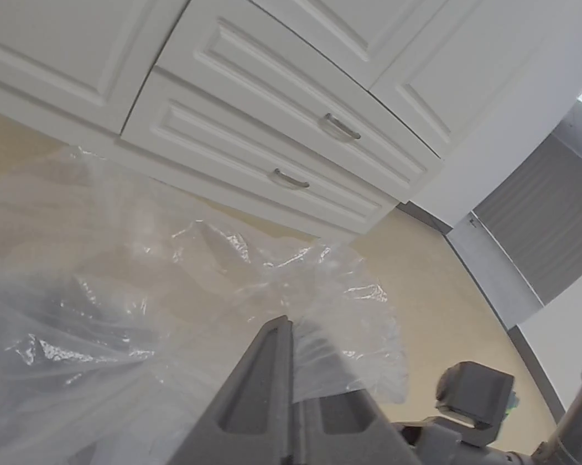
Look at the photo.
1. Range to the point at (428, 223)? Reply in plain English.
The point at (428, 223) is at a depth of 2.155 m.
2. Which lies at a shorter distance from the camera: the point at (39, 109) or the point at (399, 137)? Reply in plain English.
Between the point at (39, 109) and the point at (399, 137), the lens is nearest to the point at (39, 109).
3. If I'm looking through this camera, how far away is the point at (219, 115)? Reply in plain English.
The camera's distance to the point at (219, 115) comes out to 0.530 m.
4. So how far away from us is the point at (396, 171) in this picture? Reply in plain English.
The depth at the point at (396, 171) is 0.761 m.
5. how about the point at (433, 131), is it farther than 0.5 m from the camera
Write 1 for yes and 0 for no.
1
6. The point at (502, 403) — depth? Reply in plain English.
In camera coordinates, the point at (502, 403) has a depth of 0.120 m.
